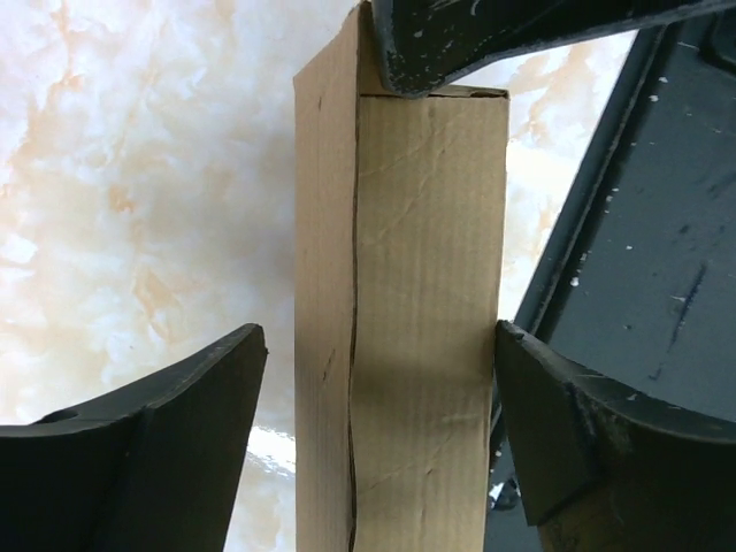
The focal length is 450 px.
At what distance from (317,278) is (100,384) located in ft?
0.554

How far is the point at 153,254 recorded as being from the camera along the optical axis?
22.4 cm

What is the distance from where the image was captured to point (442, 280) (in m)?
0.130

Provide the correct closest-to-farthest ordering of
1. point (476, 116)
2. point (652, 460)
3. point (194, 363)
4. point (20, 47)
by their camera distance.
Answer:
point (652, 460) < point (194, 363) < point (476, 116) < point (20, 47)

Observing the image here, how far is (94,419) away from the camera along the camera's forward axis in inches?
2.83

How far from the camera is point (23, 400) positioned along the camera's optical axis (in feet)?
0.746

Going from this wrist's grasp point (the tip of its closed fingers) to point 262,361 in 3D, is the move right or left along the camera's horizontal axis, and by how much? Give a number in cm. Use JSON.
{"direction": "left", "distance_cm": 3.7}

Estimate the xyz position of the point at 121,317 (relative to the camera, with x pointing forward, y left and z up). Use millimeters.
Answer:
(226, 128, -21)

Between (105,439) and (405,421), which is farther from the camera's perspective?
(405,421)

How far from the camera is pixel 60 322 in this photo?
22.5 cm

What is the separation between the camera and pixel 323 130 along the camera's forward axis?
0.121 meters

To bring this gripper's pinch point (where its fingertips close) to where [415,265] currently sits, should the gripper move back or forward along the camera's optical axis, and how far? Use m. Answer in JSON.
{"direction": "back", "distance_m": 0.021}

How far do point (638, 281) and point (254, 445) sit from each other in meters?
0.220

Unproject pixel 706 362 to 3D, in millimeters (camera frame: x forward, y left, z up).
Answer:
(236, -177, -46)

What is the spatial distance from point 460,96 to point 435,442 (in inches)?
4.07

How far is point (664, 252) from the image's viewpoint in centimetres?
23.3

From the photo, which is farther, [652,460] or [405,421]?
[405,421]

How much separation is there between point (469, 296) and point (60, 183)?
0.686 feet

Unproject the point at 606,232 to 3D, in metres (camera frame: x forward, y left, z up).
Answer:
(0.233, -0.121, 0.023)

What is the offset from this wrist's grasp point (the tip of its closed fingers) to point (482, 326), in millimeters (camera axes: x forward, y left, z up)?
(-14, -32, 4)

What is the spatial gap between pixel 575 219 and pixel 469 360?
136mm

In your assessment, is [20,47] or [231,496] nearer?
[231,496]

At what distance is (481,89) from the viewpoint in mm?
132

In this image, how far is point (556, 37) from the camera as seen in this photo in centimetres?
8.8

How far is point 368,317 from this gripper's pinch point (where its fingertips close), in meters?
0.023

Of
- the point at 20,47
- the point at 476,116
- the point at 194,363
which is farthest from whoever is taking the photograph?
the point at 20,47

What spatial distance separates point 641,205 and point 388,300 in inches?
6.92
